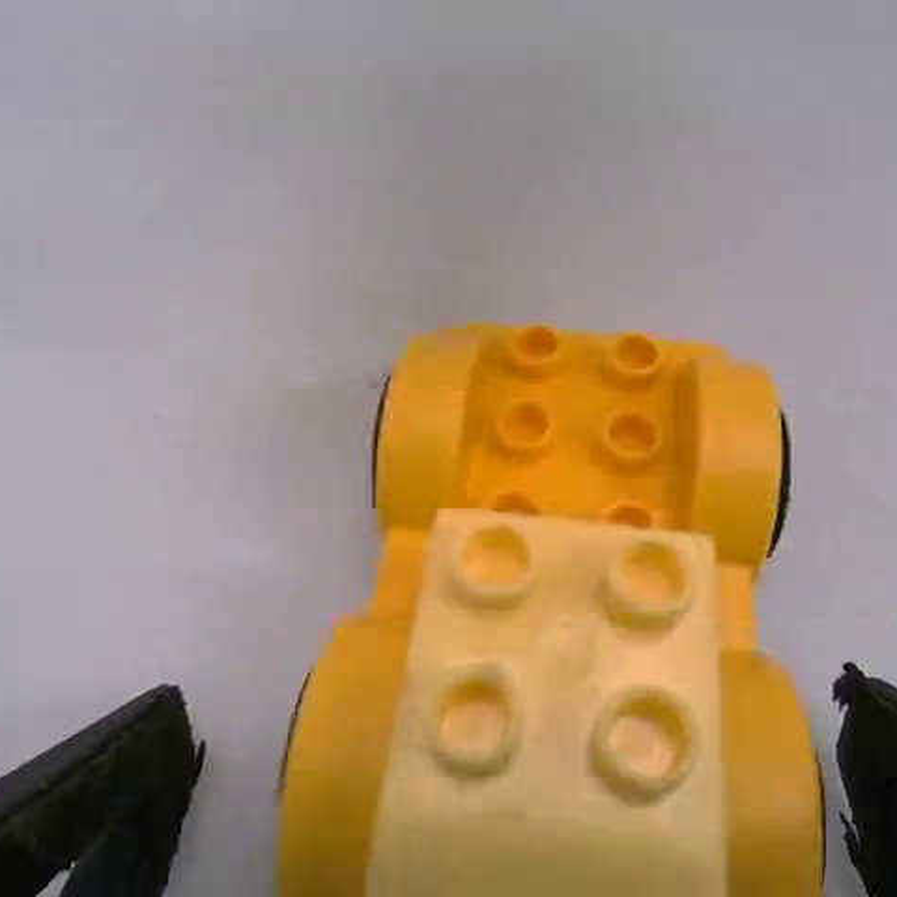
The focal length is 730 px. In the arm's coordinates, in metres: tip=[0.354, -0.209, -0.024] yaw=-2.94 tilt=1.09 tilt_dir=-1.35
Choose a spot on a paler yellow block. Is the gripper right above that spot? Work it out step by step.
Paler yellow block: pixel (544, 748)
Going straight down, the gripper lands at: (516, 720)
Offset right in the image ≈ 0.004 m
Offset up in the image ≈ -0.010 m
Image right, in the arm's axes = (cos(yaw), sin(yaw)) = (cos(-2.94), sin(-2.94)) = (-0.980, -0.200)
Image up, in the arm's axes = (-sin(yaw), cos(yaw)) = (0.200, -0.980)
Move = offset right × image right + offset up × image up = 0.004 × (-0.980, -0.200) + (-0.010) × (0.200, -0.980) = (-0.006, 0.009) m
New position = tip + move = (0.354, -0.209) + (-0.006, 0.009) = (0.348, -0.200) m
Length of the move = √((-0.006)² + 0.009²) = 0.011 m
Lined up (within 0.02 m)? 0.011 < 0.02, so yes
